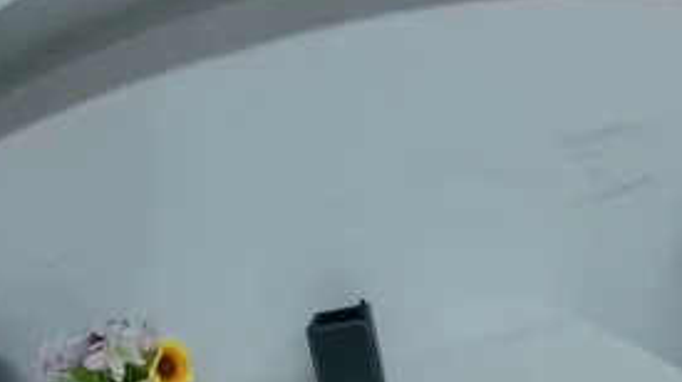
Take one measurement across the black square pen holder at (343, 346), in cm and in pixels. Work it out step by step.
Actual span ~ 8.5 cm
Edges: (314, 361), (378, 349)
Span in pixels = sqrt((378 - 314)**2 + (361 - 349)**2) = 65 px
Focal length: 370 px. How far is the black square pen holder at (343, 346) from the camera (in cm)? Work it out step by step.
Distance from the camera = focal length * actual span / span in pixels = 370 * 8.5 / 65 = 48.4 cm
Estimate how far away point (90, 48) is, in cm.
61.2
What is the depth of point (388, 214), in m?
0.578
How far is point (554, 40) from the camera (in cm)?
55.0
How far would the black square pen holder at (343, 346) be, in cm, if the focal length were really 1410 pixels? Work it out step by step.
Distance from the camera = focal length * actual span / span in pixels = 1410 * 8.5 / 65 = 184.4 cm
